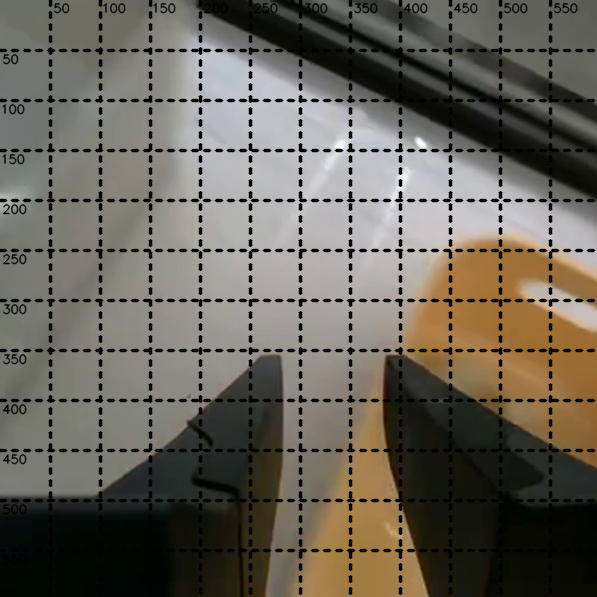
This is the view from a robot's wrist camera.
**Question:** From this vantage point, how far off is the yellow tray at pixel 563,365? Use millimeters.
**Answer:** 203 millimeters

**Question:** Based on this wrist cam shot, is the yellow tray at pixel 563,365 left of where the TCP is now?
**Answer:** No

